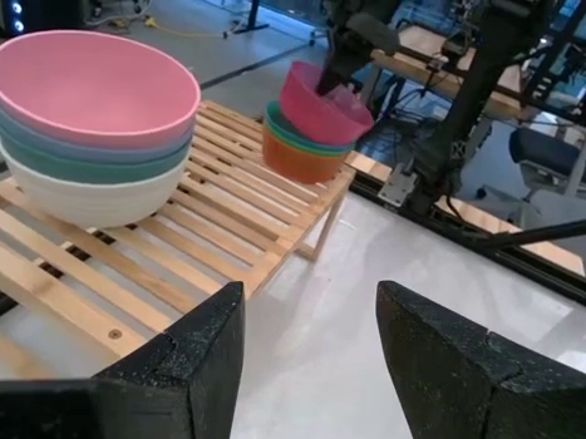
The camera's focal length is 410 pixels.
find the forward offset of the green bowl at (289, 129) from the fingertips along the approach axis
Answer:
~0.390 m
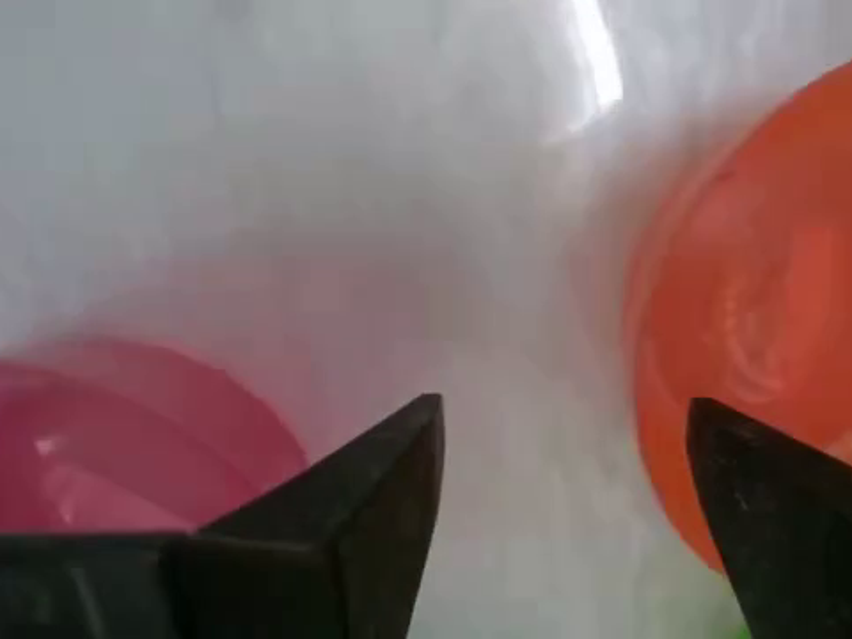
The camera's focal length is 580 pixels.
find the forward offset of the orange bowl at (812, 355) from the fingertips along the approach axis
Answer:
~0.060 m
